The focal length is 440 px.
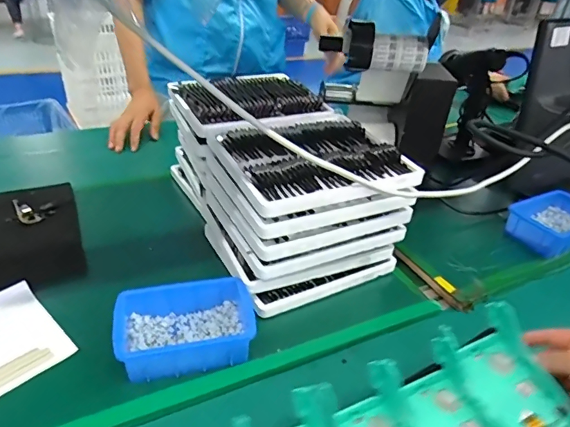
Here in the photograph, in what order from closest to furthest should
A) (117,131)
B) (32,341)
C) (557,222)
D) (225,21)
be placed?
1. (32,341)
2. (557,222)
3. (117,131)
4. (225,21)

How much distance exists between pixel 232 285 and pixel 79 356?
0.19 meters

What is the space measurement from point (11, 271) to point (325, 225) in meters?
0.43

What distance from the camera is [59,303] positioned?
1.816 ft

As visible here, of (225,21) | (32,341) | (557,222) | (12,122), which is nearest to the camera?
(32,341)

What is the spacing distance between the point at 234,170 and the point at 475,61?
2.035 feet

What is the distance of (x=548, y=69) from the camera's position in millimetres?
673

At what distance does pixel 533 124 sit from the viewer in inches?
28.93

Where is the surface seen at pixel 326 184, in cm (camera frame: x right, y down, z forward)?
(5.0, -3.5, 52.2)

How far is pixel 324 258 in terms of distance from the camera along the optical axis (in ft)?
1.78

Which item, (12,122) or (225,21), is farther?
(12,122)

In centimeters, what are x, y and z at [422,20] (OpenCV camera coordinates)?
(38.0, -53.5, 121.3)

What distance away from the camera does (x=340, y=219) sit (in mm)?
541

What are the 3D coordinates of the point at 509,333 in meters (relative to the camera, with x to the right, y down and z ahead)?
(0.256, 0.137, 0.500)

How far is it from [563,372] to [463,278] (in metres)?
0.22

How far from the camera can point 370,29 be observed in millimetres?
646

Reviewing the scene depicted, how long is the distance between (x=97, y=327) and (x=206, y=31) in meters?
0.82

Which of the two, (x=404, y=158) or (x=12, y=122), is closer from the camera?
(x=404, y=158)

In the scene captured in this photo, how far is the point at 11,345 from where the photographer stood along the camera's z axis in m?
0.50

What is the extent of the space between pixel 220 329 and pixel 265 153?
22.8 centimetres

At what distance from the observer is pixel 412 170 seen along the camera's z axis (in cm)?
56.6

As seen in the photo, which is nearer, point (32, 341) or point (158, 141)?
point (32, 341)

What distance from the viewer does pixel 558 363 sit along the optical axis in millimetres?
453
